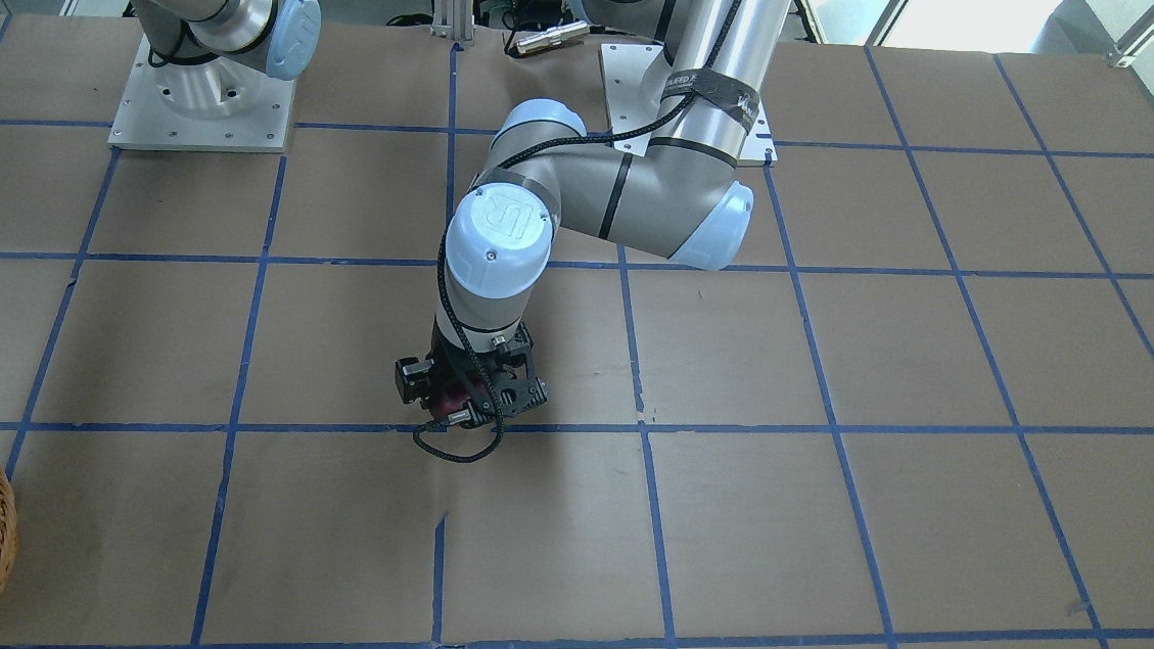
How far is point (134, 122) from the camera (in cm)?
105.2
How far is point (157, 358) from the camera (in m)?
0.879
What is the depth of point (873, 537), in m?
0.813
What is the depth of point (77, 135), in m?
1.053
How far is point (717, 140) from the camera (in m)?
0.563
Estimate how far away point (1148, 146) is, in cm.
114.9
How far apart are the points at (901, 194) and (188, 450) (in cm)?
105.6
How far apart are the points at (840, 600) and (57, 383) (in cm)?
93.8
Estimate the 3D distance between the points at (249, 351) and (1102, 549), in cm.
103.8
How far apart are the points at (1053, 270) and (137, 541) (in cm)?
124.0
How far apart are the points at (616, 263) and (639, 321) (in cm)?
9.5
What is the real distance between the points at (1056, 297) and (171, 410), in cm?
118.0
